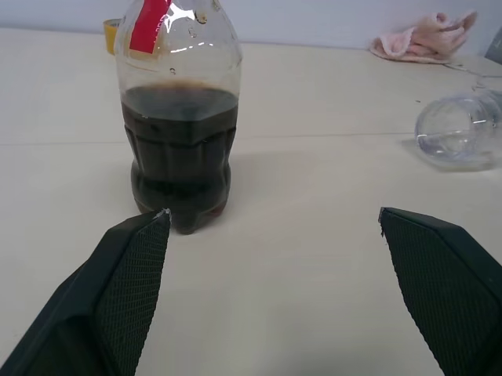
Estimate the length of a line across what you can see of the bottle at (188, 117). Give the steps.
Actual size ≈ 5.8 cm
Edges: (124, 117), (236, 117)
Size in pixels = 236 - 124 = 112 px
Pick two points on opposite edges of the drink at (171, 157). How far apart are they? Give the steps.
Actual size ≈ 5.2 cm
Edges: (135, 157), (228, 157)
Size in pixels = 228 - 135 = 93 px
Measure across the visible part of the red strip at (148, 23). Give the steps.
Actual size ≈ 1.1 cm
Edges: (137, 19), (160, 28)
Size in pixels = sqrt((160 - 137)^2 + (28 - 19)^2) = 25 px
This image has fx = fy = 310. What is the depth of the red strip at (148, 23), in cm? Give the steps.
Distance = focal length * actual size / size in pixels = 310 * 1.1 / 25 = 13.6 cm
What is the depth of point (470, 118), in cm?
30.7
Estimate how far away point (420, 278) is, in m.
0.080
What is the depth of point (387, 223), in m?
0.099
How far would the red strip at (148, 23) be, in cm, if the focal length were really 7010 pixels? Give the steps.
Distance = focal length * actual size / size in pixels = 7010 * 1.1 / 25 = 308.4 cm
